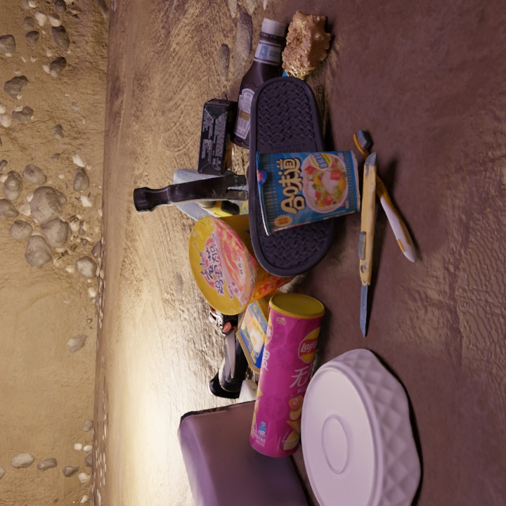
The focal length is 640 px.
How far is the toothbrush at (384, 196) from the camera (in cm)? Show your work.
Opposite edges: (358, 130), (412, 261)
True span parallel to the image plane ~ 15.3 cm
Span in pixels = sqrt((412 - 358)**2 + (261 - 130)**2) = 142 px
Depth = focal length * true span / span in pixels = 640 * 15.3 / 142 = 69.0 cm
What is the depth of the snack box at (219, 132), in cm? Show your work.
Opposite edges: (220, 99), (213, 175)
True span parallel to the image plane ~ 12.8 cm
Span in pixels = sqrt((220 - 213)**2 + (175 - 99)**2) = 76 px
Depth = focal length * true span / span in pixels = 640 * 12.8 / 76 = 107.8 cm
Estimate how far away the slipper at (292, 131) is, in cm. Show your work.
Opposite edges: (270, 79), (300, 275)
True span parallel to the image plane ~ 25.8 cm
Span in pixels = sqrt((300 - 270)**2 + (275 - 79)**2) = 198 px
Depth = focal length * true span / span in pixels = 640 * 25.8 / 198 = 83.4 cm
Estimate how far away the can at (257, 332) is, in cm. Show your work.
Opposite edges: (276, 291), (256, 374)
True span parallel to the image plane ~ 12.4 cm
Span in pixels = sqrt((276 - 256)**2 + (374 - 291)**2) = 85 px
Depth = focal length * true span / span in pixels = 640 * 12.4 / 85 = 93.4 cm
